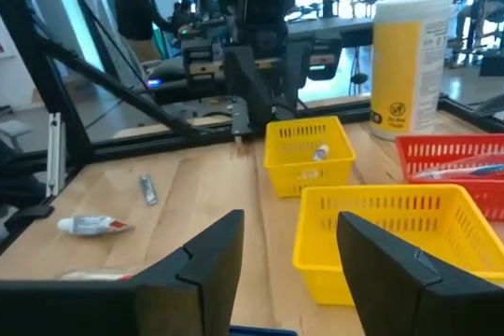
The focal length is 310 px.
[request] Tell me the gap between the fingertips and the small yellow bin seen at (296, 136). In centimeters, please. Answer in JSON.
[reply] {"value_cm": 39.8}
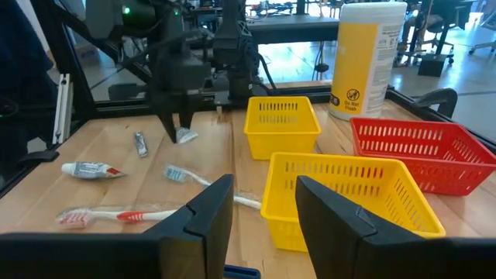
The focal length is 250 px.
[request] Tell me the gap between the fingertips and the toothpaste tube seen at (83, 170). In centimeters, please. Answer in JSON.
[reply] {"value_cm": 36.3}
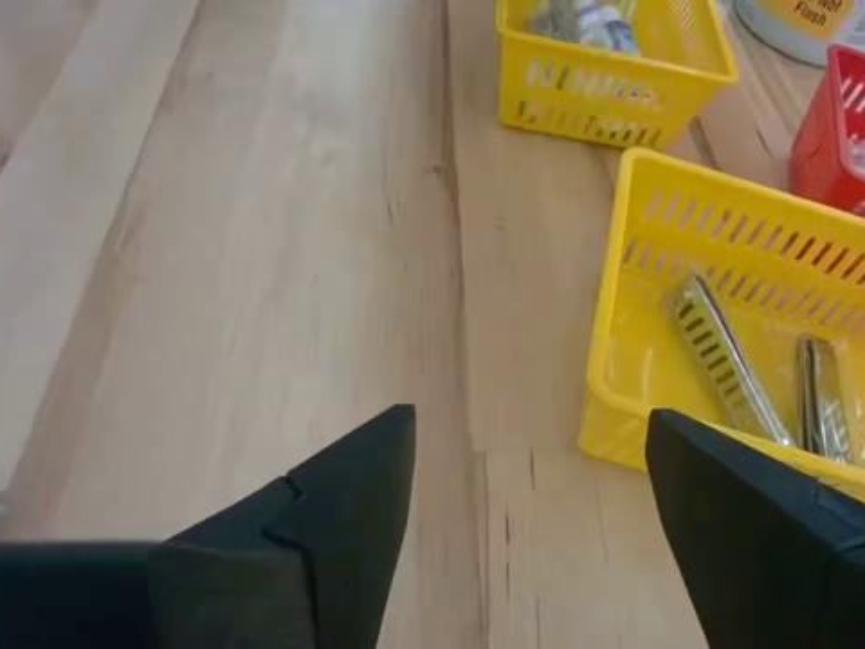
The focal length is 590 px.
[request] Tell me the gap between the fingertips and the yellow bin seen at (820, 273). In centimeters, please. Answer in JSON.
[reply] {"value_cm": 18.3}
